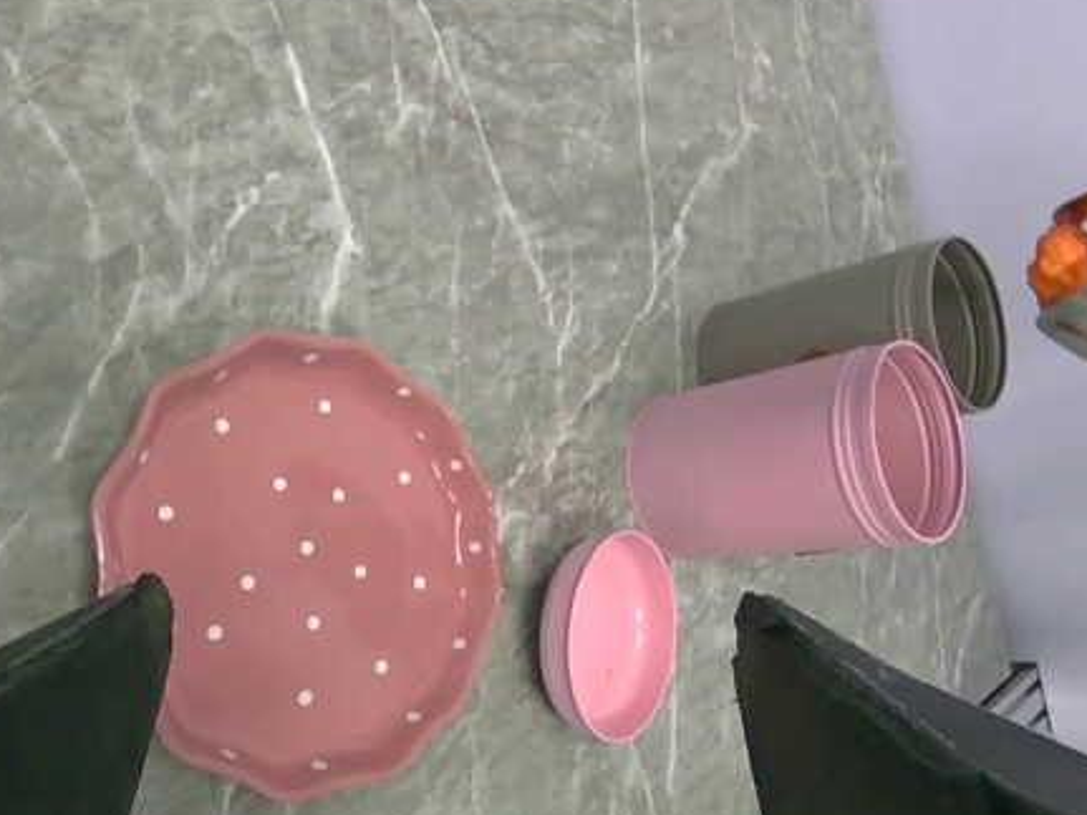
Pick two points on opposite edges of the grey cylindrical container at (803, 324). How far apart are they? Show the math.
Actual size ~ 16.5 cm
Opposite edges: (731, 302), (1005, 328)
Size in pixels = sqrt((1005 - 731)**2 + (328 - 302)**2) = 275 px
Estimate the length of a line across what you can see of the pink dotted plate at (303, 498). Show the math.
Actual size ~ 19.2 cm
Opposite edges: (221, 353), (388, 775)
Size in pixels = sqrt((388 - 221)**2 + (775 - 353)**2) = 454 px
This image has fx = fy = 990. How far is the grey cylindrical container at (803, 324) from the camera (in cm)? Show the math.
Depth = focal length * actual size / size in pixels = 990 * 16.5 / 275 = 59.4 cm
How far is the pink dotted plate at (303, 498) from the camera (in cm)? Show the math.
Depth = focal length * actual size / size in pixels = 990 * 19.2 / 454 = 41.9 cm
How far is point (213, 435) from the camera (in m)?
0.406
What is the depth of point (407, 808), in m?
0.460
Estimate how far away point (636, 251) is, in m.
0.617
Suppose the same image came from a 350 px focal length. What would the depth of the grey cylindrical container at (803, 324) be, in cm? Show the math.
Depth = focal length * actual size / size in pixels = 350 * 16.5 / 275 = 21.0 cm
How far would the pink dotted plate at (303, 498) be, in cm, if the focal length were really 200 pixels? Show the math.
Depth = focal length * actual size / size in pixels = 200 * 19.2 / 454 = 8.5 cm
